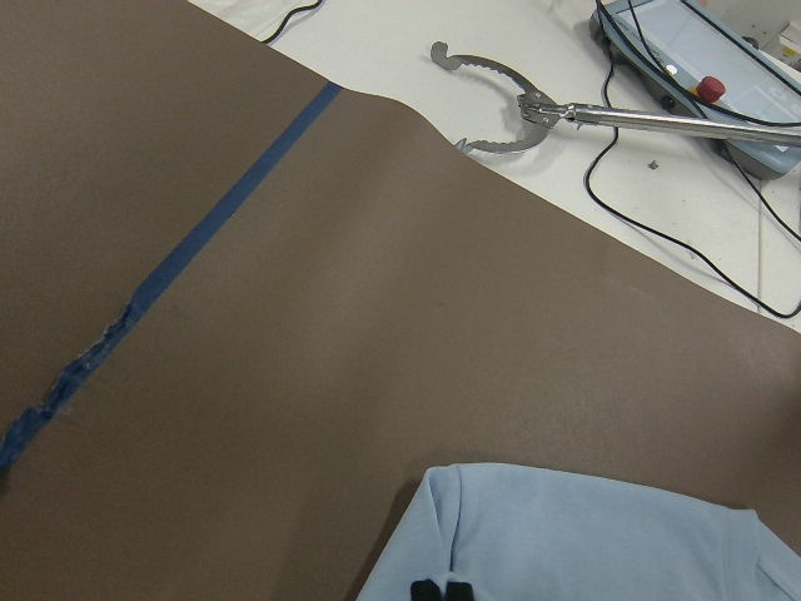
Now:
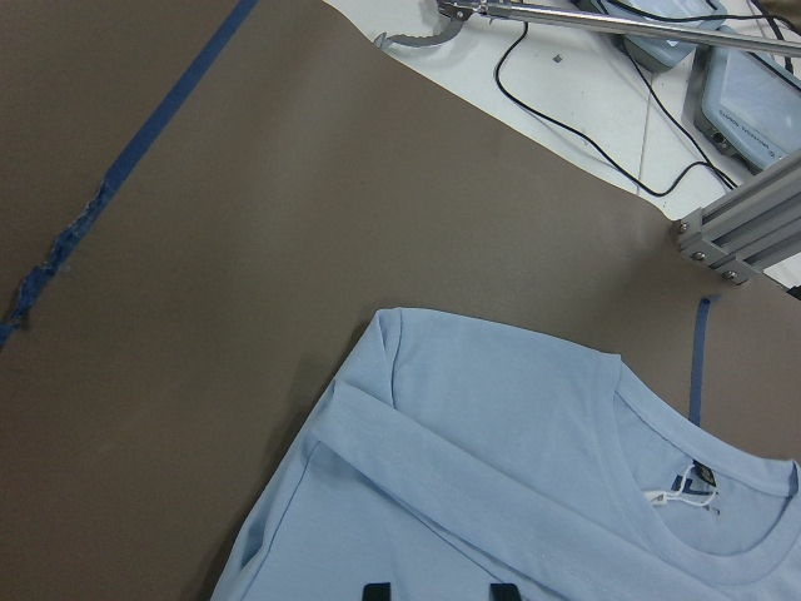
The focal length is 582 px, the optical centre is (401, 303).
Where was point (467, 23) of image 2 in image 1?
[553, 128]
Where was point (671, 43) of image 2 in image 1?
[780, 148]
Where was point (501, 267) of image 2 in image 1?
[616, 413]
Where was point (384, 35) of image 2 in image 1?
[465, 141]
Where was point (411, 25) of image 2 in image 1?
[492, 132]
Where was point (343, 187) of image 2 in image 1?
[418, 309]
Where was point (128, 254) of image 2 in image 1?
[147, 393]
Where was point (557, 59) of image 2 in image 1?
[653, 166]
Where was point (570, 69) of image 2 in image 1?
[667, 176]
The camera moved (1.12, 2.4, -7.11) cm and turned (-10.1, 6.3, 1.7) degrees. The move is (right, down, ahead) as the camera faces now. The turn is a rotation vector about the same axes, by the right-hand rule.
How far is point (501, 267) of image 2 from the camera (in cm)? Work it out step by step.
Match in image 1: (616, 413)
Lens distortion: small
Without the rotation = (616, 413) rotated by (10.1, -6.3, -1.7) degrees = (544, 302)
Parallax in x = 544 - 501 = 43 px
Pixels from centre = 544 - 401 = 143 px
Depth = (focal length · move right - pixels from centre · move ahead) / parallax = (582 · 1.12 - 143 · (-7.11)) / 43 = (651.84 - (-1016.73)) / 43 = 1668.57 / 43 = 38.8 cm
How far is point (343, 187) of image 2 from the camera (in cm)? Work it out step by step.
Match in image 1: (418, 309)
Lens distortion: small
Without the rotation = (418, 309) rotated by (10.1, -6.3, -1.7) degrees = (352, 206)
Parallax in y = 206 - 187 = 19 px
Pixels from centre = 206 - 303 = -97 px
Depth = (focal length · move down - pixels from centre · move ahead) / parallax = (582 · 2.4 - (-97) · (-7.11)) / 19 = (1396.8 - 689.67) / 19 = 707.13 / 19 = 37.2 cm
